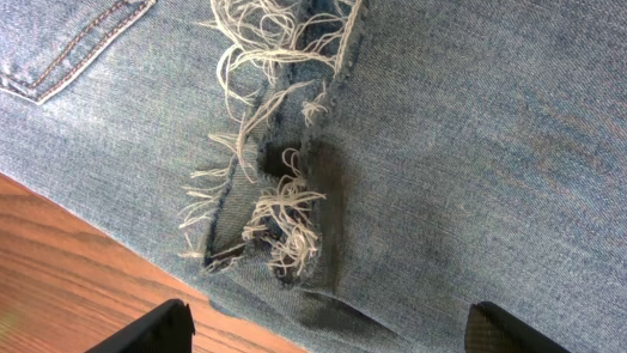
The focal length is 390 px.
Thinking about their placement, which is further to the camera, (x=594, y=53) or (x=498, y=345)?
(x=594, y=53)

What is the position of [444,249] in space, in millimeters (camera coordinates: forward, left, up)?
(162, -56, -31)

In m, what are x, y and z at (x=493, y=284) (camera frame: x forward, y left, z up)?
(0.161, -0.077, -0.046)

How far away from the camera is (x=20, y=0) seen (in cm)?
17.0

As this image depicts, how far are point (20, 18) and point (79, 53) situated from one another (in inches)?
1.14

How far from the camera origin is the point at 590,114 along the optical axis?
0.440ft

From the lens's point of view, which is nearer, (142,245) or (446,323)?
(446,323)

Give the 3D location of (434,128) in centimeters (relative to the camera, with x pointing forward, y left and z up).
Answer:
(14.9, -4.7, 1.9)

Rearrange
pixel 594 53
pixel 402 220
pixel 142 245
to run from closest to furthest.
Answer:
pixel 594 53
pixel 402 220
pixel 142 245

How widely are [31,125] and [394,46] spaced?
0.588 ft

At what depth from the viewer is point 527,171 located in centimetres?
14.6

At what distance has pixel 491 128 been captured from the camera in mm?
144

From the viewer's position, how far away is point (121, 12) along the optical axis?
162mm

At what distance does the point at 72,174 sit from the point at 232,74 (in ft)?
0.349

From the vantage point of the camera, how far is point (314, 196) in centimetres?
16.9

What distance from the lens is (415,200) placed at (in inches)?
6.29

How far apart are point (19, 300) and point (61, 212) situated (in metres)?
0.090

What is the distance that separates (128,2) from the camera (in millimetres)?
160

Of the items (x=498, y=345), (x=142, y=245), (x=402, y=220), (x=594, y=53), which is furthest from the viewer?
(x=142, y=245)

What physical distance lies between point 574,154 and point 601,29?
4.4 cm

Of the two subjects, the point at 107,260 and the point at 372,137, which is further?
the point at 107,260

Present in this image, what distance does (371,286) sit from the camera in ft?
0.565

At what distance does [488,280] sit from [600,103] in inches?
3.17
